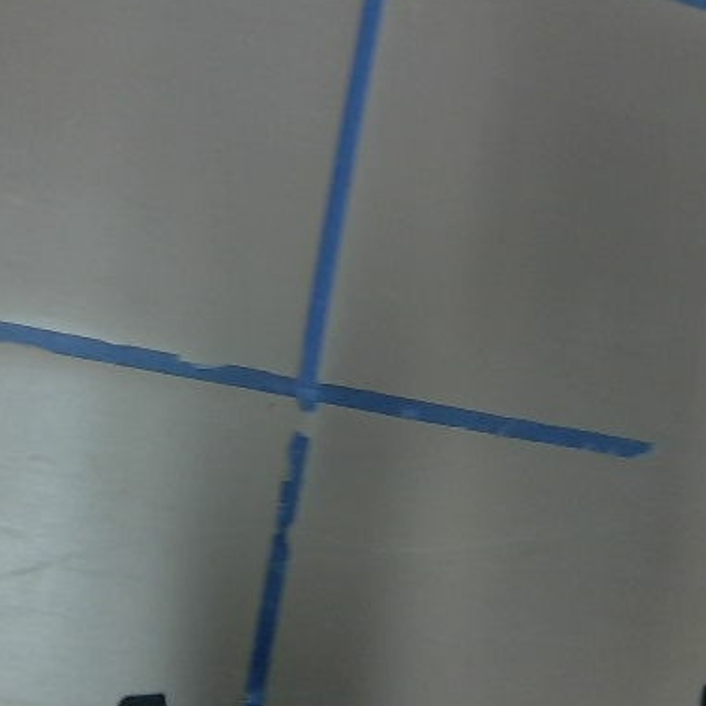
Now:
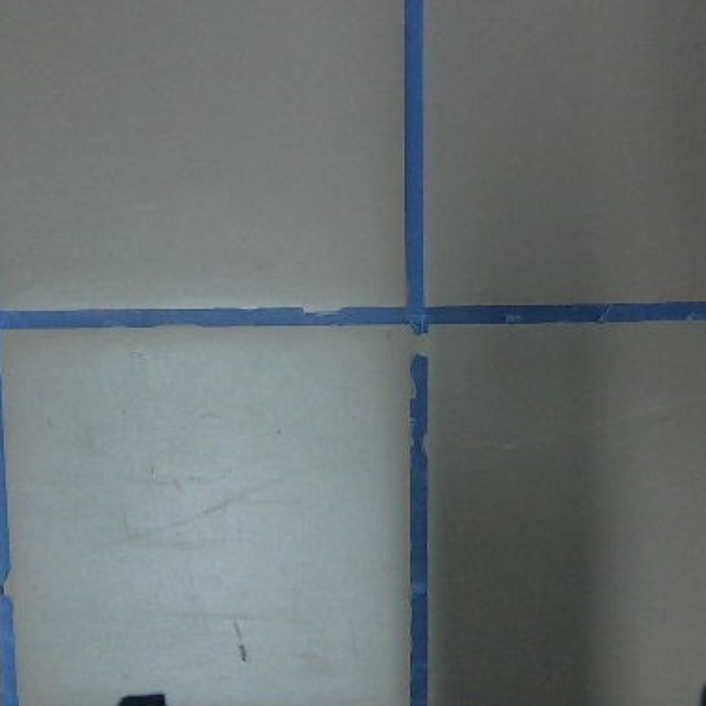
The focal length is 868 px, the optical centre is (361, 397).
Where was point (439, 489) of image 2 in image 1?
[294, 587]
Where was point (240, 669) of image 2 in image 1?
out of view
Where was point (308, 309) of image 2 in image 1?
[185, 359]
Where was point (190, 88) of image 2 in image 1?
[99, 80]
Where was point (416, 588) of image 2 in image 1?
[250, 698]
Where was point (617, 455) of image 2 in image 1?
[490, 580]
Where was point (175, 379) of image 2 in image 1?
[8, 409]
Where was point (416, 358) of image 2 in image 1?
[297, 437]
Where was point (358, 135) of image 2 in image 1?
[281, 180]
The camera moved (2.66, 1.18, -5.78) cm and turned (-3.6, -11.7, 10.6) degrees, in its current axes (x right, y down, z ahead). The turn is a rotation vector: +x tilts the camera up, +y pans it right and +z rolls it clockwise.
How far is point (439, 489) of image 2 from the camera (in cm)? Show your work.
Match in image 1: (294, 587)
Lens distortion: small
Without the rotation = (294, 587) rotated by (3.6, 11.7, -10.6) degrees = (502, 525)
Disparity in x = 502 - 439 = 63 px
Pixels from centre = 502 - 361 = 141 px
Depth = (focal length * move right - pixels from centre * move ahead) / disparity = (868 * 2.66 - 141 * (-5.78)) / 63 = (2308.88 - (-814.98)) / 63 = 3123.86 / 63 = 49.6 cm
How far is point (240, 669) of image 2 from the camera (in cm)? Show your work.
Match in image 1: out of view, so can't triangulate
Estimated depth: about 50.8 cm
